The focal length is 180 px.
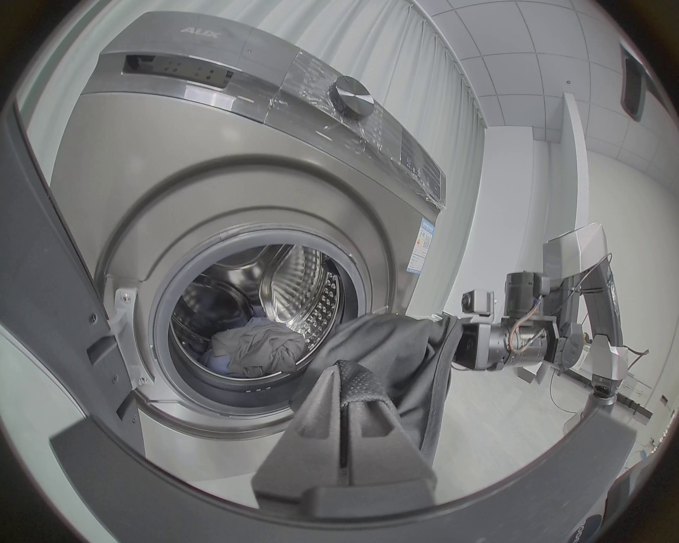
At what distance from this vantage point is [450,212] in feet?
5.130

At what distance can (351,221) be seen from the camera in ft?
0.804

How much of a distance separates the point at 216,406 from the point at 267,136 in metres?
0.361

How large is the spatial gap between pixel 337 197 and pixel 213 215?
0.143 metres

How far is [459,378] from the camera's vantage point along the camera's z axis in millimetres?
978

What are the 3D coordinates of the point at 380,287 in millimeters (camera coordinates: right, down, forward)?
(76, 29, 326)

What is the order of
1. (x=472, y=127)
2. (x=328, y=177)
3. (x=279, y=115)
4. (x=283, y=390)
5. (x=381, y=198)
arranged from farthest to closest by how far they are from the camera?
(x=472, y=127) > (x=283, y=390) > (x=381, y=198) > (x=328, y=177) > (x=279, y=115)

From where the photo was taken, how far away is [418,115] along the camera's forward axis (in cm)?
97.0

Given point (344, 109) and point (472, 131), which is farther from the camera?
point (472, 131)

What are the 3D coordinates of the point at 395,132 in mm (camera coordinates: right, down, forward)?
(86, -209, 229)

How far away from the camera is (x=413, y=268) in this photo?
36.3 cm

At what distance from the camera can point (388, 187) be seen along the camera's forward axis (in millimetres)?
251

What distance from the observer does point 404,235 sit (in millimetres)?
310

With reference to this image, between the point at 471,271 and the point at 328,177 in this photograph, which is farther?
the point at 471,271

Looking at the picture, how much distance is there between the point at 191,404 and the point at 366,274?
1.095 ft

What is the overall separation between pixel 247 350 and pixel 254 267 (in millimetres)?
210

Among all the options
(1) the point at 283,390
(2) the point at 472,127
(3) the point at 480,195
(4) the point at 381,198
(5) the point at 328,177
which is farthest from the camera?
(3) the point at 480,195

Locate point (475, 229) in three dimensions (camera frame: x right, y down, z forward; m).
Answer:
(1.762, -0.533, 2.001)

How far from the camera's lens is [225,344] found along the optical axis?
340 millimetres

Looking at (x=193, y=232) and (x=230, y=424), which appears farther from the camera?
(x=230, y=424)

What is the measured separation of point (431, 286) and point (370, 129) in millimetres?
1854

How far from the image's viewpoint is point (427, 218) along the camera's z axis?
34.1cm

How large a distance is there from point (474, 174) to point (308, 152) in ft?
8.343
